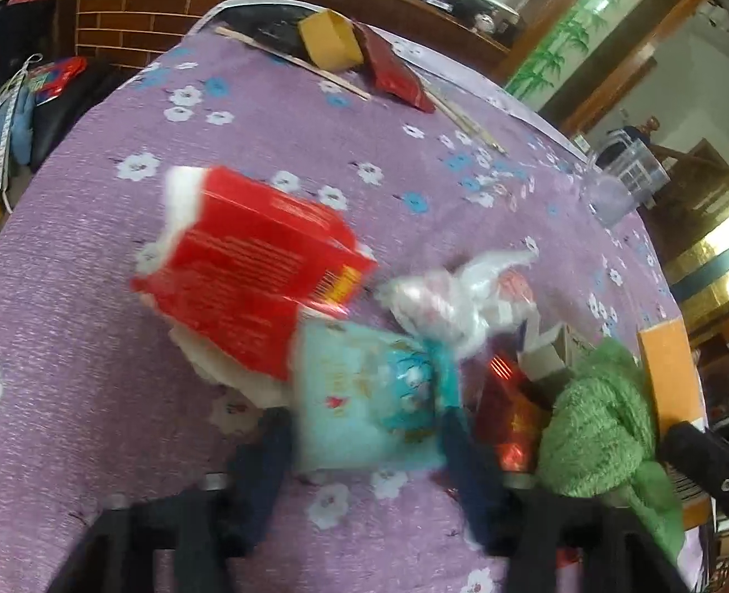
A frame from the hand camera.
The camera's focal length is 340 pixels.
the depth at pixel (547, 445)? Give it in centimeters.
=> It's 12.5 cm away.
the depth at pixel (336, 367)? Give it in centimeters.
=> It's about 11.6 cm away.
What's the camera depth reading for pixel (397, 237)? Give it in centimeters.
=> The depth is 20.6 cm.
